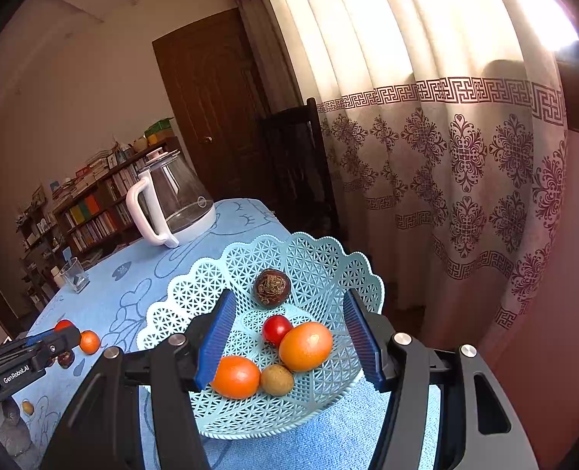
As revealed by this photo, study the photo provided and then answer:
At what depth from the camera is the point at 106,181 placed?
63.37 inches

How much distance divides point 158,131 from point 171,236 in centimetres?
159.4

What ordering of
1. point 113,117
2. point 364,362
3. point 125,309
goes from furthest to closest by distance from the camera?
1. point 113,117
2. point 125,309
3. point 364,362

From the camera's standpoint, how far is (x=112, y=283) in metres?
0.40

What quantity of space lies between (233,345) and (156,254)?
349mm

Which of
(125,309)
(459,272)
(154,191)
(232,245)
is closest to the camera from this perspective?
(232,245)

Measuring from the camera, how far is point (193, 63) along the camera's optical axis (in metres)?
1.50

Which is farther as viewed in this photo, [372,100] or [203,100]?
[203,100]

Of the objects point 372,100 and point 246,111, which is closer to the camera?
point 372,100

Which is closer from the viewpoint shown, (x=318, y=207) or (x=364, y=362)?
(x=364, y=362)

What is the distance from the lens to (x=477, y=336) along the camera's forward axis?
508mm

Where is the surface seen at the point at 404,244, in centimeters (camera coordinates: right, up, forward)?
(39.5, -3.1, 73.6)

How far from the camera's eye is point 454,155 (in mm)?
346

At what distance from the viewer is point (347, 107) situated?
721 millimetres

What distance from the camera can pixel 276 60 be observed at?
1.28 metres

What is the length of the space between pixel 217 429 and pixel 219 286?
0.17m

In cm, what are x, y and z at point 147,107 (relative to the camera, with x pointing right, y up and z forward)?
(-123.6, 111.9, 155.2)

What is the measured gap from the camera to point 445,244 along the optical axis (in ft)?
1.63

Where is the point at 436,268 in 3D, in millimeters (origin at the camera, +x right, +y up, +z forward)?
(417, -95, 570)

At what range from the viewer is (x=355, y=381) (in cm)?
10.2

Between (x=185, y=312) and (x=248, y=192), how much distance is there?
75.71 inches

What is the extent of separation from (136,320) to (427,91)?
0.68 meters

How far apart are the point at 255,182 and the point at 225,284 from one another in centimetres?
188.3
